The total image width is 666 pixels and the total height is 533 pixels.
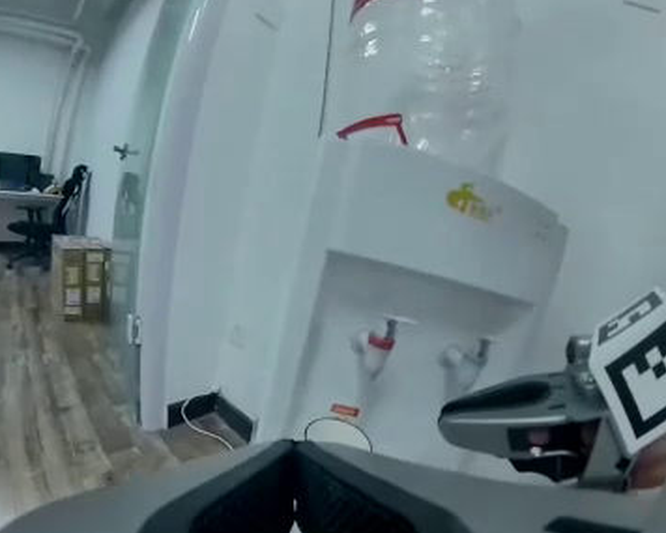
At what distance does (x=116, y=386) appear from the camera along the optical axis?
2.912ft

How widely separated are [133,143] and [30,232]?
8.010 ft

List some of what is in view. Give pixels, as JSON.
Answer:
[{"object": "clear empty bottle", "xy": [431, 23]}]

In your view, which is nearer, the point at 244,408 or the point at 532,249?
the point at 532,249

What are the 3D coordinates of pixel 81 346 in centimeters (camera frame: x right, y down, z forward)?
(-125.5, 37.8, 104.1)

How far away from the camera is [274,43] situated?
81.1cm

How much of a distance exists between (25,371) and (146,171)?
3.387 feet

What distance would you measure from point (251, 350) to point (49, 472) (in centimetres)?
73.2

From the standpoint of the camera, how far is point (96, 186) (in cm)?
198.5

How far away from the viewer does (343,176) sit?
241 millimetres

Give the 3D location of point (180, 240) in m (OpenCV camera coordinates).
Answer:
(-0.431, -0.085, 0.736)

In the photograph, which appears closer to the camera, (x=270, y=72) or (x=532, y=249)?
(x=532, y=249)

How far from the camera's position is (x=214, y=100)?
719 mm

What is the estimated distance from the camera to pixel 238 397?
89.3 cm

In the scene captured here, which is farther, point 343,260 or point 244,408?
point 244,408

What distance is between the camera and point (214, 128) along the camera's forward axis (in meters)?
0.741

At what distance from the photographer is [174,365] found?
2.598 ft

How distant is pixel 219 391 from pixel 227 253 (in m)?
0.529
